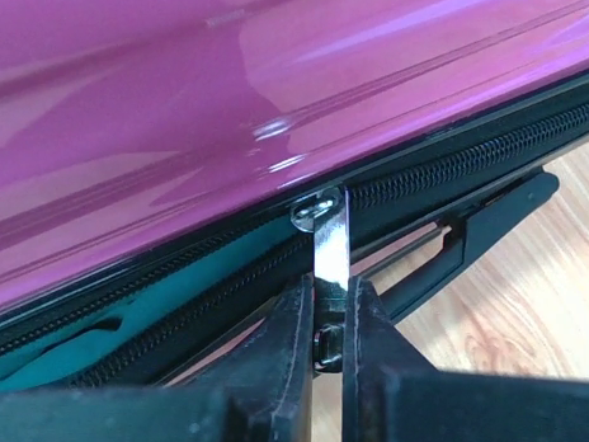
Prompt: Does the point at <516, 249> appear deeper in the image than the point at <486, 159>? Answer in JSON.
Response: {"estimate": true}

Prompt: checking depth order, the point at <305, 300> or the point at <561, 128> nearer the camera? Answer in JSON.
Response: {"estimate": "point at <305, 300>"}

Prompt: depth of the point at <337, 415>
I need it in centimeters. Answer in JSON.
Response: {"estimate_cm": 24.6}

